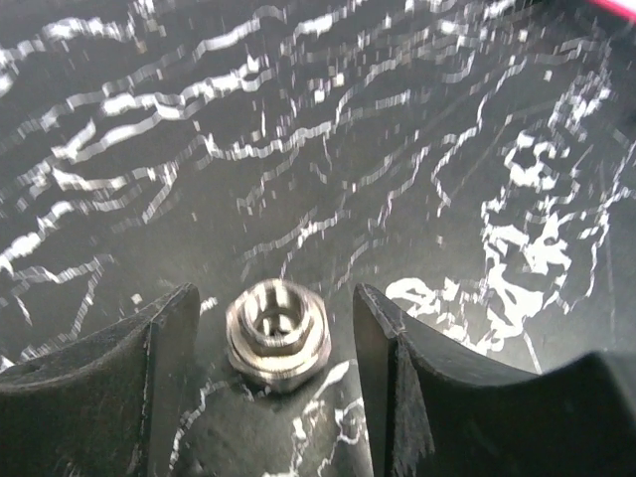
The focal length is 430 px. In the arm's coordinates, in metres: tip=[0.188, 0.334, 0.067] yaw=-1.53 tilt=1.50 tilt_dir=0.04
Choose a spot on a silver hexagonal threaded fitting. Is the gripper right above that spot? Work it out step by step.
Silver hexagonal threaded fitting: at (275, 317)
Spot straight below the gripper: (276, 325)
Gap right in the picture ≈ -0.001 m
Gap up in the picture ≈ 0.003 m
Picture right, in the arm's axes = (cos(yaw), sin(yaw)) = (cos(-1.53), sin(-1.53)) = (0.041, -0.999)
Picture up, in the arm's axes = (-sin(yaw), cos(yaw)) = (0.999, 0.041)
Move = gap right × picture right + gap up × picture up = -0.001 × (0.041, -0.999) + 0.003 × (0.999, 0.041) = (0.003, 0.001) m
Target = tip + move = (0.188, 0.334) + (0.003, 0.001) = (0.191, 0.335) m
Distance to move = √(0.003² + 0.001²) = 0.003 m
Lined up (within 0.02 m)? 0.003 < 0.02, so yes
